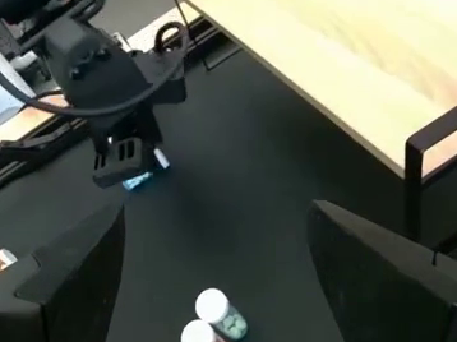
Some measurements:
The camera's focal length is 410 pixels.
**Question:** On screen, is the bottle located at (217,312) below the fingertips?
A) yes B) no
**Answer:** A

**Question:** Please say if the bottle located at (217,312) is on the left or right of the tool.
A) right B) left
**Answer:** A

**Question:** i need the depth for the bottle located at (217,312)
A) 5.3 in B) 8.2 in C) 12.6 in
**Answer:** C

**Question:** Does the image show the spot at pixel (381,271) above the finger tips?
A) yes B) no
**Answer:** B

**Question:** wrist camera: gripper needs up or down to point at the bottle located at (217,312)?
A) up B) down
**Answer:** B

